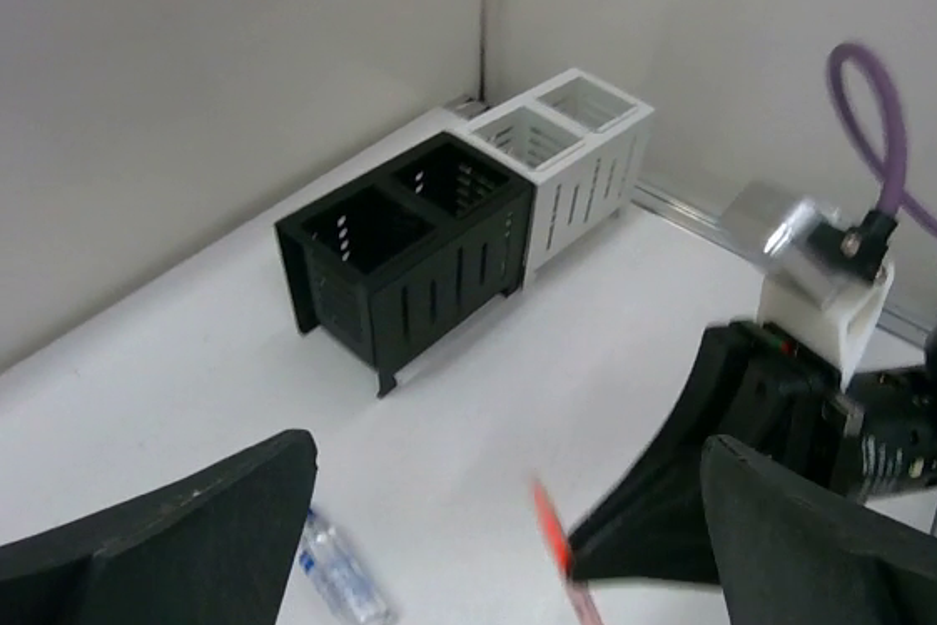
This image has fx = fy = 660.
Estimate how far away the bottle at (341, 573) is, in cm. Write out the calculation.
Real size ≈ 3.1 cm
Edges: (318, 589), (358, 562)
Size in the image = √((358 − 318)² + (589 − 562)²) = 48 px
Depth = focal length × real size ÷ size in the image = 660 × 3.1 ÷ 48 = 42.6 cm
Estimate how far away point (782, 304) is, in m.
0.25
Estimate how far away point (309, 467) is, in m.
0.15
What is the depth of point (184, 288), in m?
0.61
